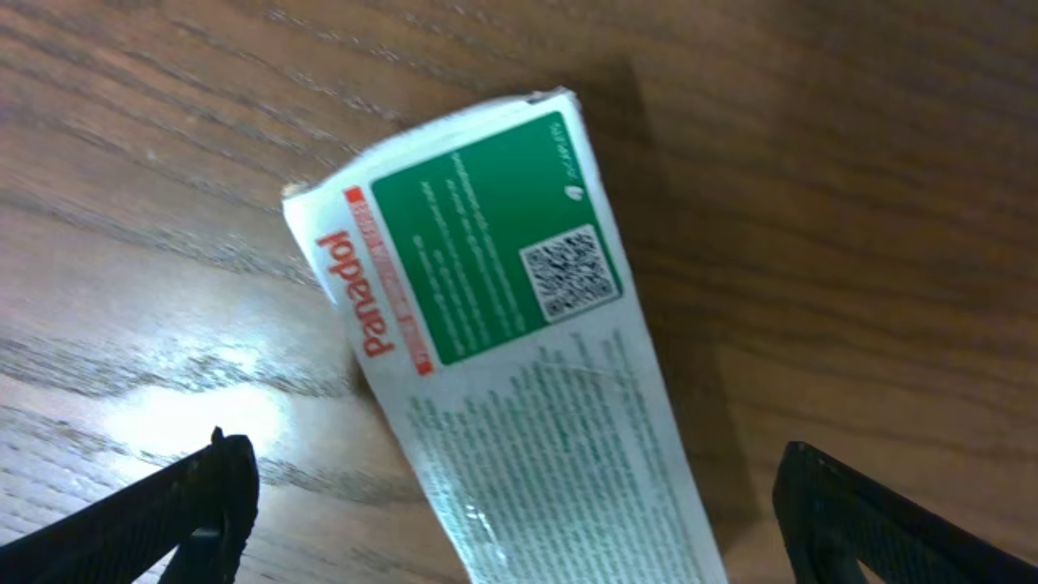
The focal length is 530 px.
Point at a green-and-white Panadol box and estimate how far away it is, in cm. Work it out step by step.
Pixel: (456, 232)
Edges: (387, 410), (645, 329)
Size in pixels = √((645 − 387)² + (410 − 329)²) = 270 px
Actual size ≈ 4.9 cm
Depth = focal length × actual size / size in pixels = 530 × 4.9 / 270 = 9.6 cm
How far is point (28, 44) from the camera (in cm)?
10.6
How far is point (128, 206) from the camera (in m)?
0.112
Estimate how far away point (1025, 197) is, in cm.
11.8
